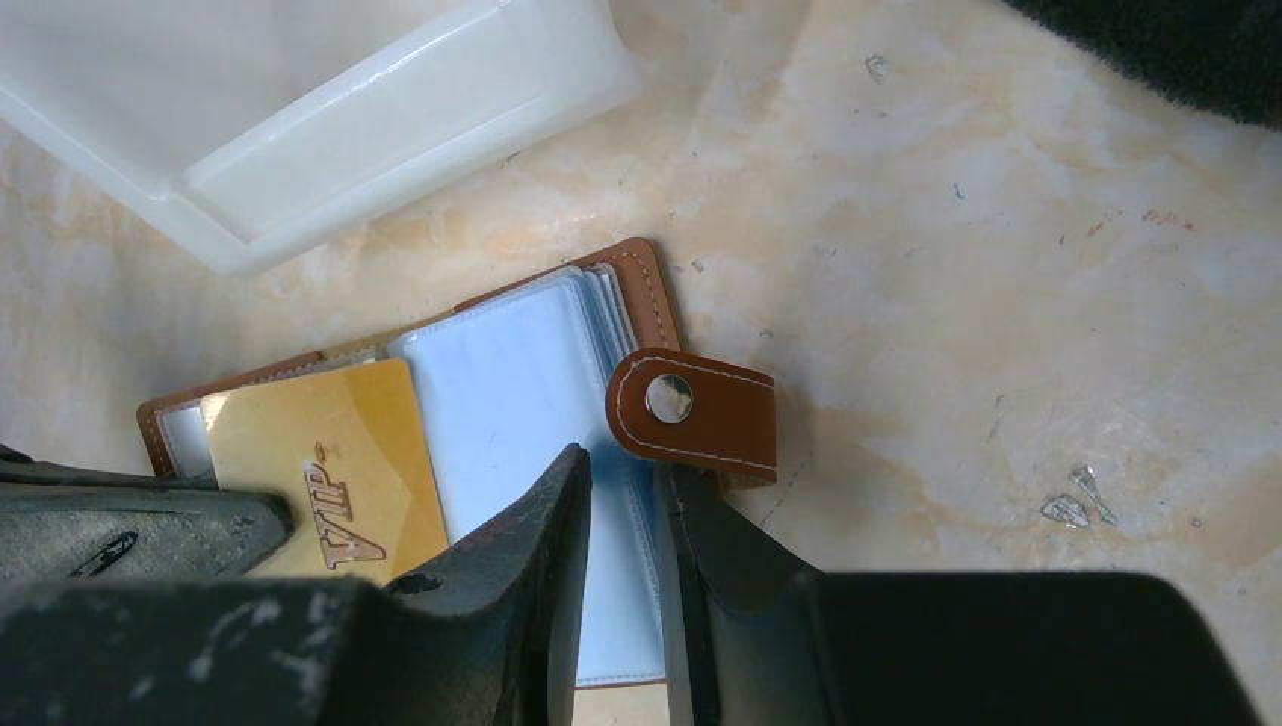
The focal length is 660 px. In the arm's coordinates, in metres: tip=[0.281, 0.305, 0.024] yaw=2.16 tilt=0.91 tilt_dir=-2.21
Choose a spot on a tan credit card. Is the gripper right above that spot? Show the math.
Tan credit card: at (313, 434)
Spot straight below the gripper: (624, 457)
Offset right in the image ≈ -0.082 m
Offset up in the image ≈ 0.002 m
Image right, in the arm's axes = (cos(yaw), sin(yaw)) = (cos(2.16), sin(2.16)) = (-0.556, 0.831)
Image up, in the arm's axes = (-sin(yaw), cos(yaw)) = (-0.831, -0.556)
Move = offset right × image right + offset up × image up = -0.082 × (-0.556, 0.831) + 0.002 × (-0.831, -0.556) = (0.044, -0.069) m
Goal = tip + move = (0.281, 0.305) + (0.044, -0.069) = (0.325, 0.236) m
Distance to move = √(0.044² + (-0.069)²) = 0.082 m
Lined up (within 0.02 m)? 0.082 ≥ 0.02, so no
